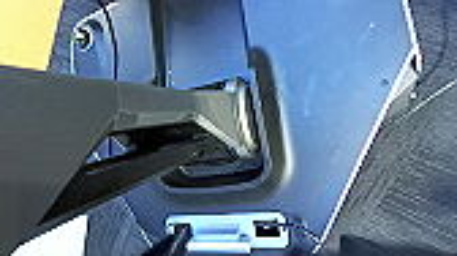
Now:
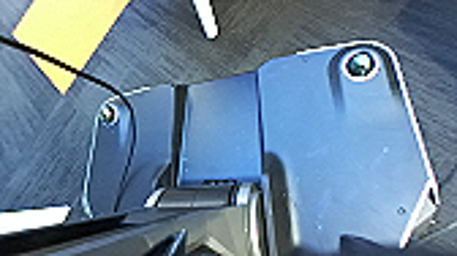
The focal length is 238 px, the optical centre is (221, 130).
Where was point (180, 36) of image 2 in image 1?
out of view
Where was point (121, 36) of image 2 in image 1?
out of view
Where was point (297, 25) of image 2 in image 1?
out of view
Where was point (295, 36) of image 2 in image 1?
out of view
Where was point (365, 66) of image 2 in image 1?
out of view
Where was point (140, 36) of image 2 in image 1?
out of view
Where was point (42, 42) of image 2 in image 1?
out of view
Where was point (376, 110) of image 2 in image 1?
out of view
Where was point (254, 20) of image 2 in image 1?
out of view
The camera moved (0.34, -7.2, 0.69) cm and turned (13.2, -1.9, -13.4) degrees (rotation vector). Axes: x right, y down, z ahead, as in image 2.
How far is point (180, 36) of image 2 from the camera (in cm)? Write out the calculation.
Same point in image 1: out of view, so can't triangulate
Estimated depth ≈ 89.1 cm
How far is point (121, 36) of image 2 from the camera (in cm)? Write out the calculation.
Same point in image 1: out of view, so can't triangulate
Estimated depth ≈ 99.9 cm
